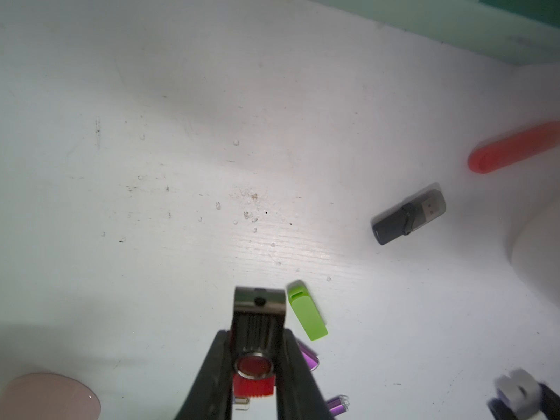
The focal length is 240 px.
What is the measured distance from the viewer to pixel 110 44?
0.12 metres

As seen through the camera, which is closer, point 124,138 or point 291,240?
point 124,138

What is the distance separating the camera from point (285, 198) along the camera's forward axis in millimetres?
173

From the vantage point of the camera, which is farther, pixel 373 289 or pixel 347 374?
pixel 347 374

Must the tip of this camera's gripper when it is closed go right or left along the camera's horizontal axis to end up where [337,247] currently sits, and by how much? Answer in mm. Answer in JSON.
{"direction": "right", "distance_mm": 54}

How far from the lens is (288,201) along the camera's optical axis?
0.573 ft

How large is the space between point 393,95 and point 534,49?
6.6 cm

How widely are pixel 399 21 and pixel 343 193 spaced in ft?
0.32

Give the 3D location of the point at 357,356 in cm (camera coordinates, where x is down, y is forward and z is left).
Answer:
(14.2, 25.4, -7.9)

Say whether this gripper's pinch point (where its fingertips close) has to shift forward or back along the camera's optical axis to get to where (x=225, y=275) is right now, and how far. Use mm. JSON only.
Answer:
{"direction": "forward", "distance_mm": 97}

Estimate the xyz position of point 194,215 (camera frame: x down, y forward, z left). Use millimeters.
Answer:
(4, 168, 64)

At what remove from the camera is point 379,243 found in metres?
0.19

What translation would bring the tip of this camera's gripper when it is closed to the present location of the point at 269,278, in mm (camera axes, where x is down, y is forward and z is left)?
(5, 104, 1)

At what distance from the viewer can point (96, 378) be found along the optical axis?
0.22 metres

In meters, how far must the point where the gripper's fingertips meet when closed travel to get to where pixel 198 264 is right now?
0.11

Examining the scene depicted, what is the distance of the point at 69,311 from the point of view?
0.599 feet

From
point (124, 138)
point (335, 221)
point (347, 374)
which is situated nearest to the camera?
point (124, 138)

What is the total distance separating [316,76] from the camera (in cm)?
14.6

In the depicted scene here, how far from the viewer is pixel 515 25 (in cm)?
11.9

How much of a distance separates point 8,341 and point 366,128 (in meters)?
0.34

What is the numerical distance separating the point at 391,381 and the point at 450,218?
190 mm

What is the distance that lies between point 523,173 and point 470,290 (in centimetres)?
10.4

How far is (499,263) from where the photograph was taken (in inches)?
8.98

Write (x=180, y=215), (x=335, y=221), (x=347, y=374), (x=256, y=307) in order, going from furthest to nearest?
(x=347, y=374) > (x=335, y=221) > (x=180, y=215) > (x=256, y=307)

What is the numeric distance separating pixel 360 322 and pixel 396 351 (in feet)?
0.20

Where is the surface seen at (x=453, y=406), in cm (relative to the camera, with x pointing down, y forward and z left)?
(22.7, 31.4, -21.2)

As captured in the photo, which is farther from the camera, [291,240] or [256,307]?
[291,240]
